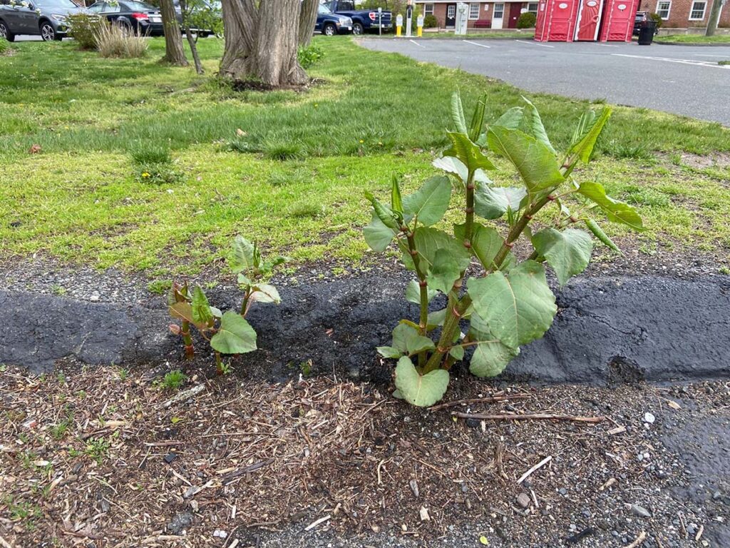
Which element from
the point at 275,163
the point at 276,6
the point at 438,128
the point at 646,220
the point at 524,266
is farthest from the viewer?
the point at 276,6

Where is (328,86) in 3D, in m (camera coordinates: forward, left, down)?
(8.55, 0.65, -3.29)

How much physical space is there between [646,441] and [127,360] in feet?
6.34

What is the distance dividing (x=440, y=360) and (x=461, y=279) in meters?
0.37

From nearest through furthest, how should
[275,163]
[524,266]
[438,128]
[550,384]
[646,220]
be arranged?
[524,266] → [550,384] → [646,220] → [275,163] → [438,128]

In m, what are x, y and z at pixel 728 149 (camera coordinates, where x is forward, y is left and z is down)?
(4.50, -3.37, -1.15)

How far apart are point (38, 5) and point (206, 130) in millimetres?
18637

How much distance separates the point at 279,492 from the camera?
1492mm

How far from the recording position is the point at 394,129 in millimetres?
5184

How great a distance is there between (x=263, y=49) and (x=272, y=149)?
4.33m

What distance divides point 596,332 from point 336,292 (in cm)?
114

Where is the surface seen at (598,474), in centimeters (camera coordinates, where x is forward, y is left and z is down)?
(154, -74, 63)

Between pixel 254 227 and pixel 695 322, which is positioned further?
pixel 254 227

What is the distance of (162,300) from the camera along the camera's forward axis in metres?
2.25

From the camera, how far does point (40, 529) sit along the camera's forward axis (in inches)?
54.4

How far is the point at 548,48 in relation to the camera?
1942cm

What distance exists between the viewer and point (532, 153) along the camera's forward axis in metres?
1.16

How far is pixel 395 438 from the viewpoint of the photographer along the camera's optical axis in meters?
1.66

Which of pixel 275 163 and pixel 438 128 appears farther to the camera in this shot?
pixel 438 128

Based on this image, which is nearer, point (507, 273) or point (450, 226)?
point (507, 273)

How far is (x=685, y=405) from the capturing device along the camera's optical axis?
1785 millimetres

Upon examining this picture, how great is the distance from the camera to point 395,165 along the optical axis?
13.5 feet

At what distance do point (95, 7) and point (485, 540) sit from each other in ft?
76.5
